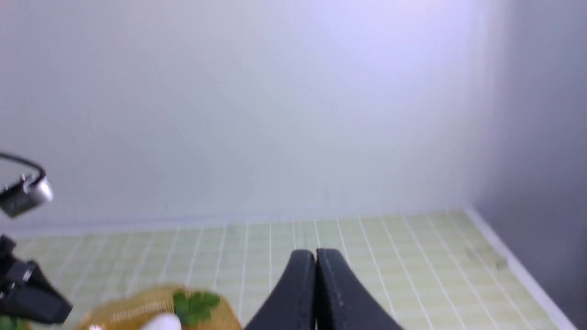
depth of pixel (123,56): 75 centimeters
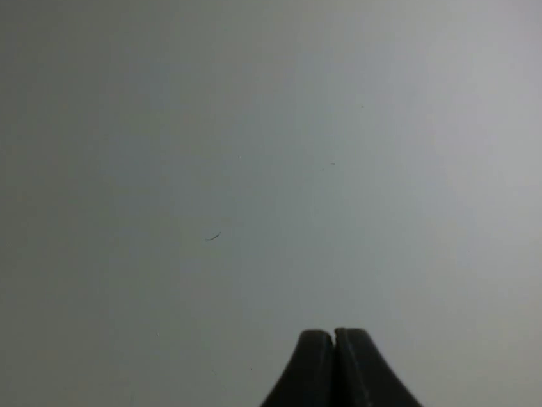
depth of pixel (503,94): 84 centimeters
